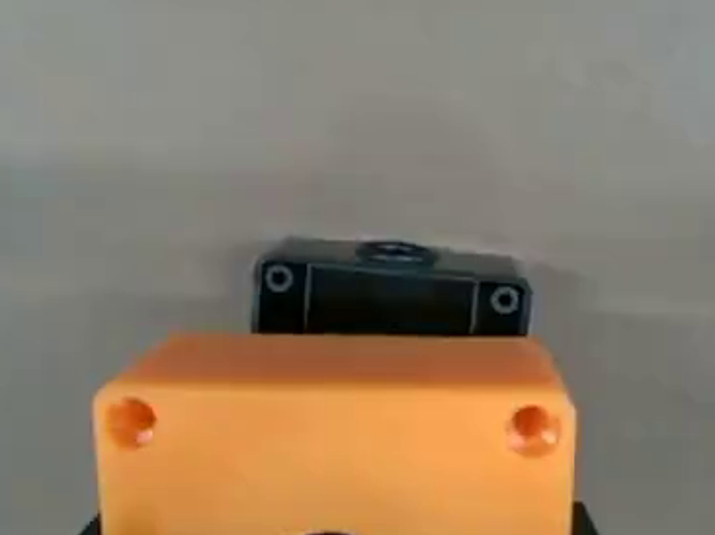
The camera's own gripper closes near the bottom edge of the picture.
<question>Find: distance between gripper tips and the orange button box seen at (333, 530). [cm] Number only.</question>
<answer>4</answer>
